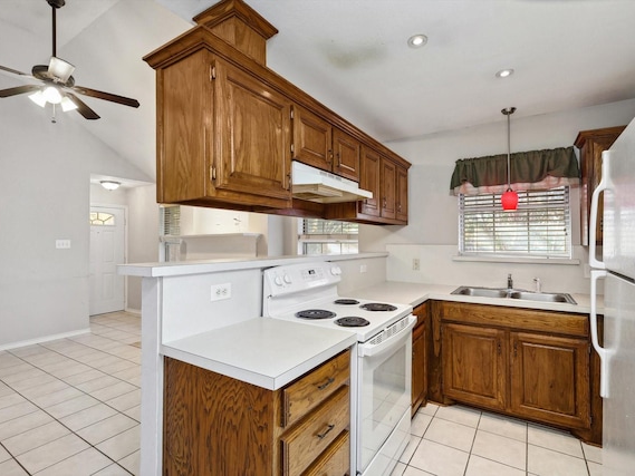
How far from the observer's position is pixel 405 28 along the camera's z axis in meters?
1.71

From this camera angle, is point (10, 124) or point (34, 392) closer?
point (34, 392)

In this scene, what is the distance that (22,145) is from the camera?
161 inches

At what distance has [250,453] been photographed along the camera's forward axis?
1081mm

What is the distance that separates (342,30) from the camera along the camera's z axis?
5.73 ft

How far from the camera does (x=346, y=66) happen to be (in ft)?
6.90

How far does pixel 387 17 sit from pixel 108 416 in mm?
3303

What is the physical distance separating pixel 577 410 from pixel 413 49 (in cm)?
262

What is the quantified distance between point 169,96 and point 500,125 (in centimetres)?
285

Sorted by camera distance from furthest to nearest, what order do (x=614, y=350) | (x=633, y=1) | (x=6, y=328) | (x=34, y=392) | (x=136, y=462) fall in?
(x=6, y=328)
(x=34, y=392)
(x=136, y=462)
(x=633, y=1)
(x=614, y=350)

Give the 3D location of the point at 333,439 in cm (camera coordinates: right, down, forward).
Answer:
(7, 85, 131)

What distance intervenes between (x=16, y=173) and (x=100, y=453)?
375 centimetres

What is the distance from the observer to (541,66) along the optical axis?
2.02 meters

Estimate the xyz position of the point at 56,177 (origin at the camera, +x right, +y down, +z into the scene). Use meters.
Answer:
(-3.50, -0.81, 4.37)

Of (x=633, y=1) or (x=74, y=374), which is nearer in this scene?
(x=633, y=1)

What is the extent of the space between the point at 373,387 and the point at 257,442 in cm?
69

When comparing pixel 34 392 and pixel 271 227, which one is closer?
pixel 34 392

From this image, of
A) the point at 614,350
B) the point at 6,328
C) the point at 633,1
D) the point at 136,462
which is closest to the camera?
the point at 614,350

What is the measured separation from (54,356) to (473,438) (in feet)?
14.7

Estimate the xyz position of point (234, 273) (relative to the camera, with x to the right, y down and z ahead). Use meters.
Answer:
(-0.43, 0.19, 1.67)

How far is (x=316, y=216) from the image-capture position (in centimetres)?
288

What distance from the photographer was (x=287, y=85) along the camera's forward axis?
1821mm

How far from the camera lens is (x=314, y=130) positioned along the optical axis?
6.87 ft
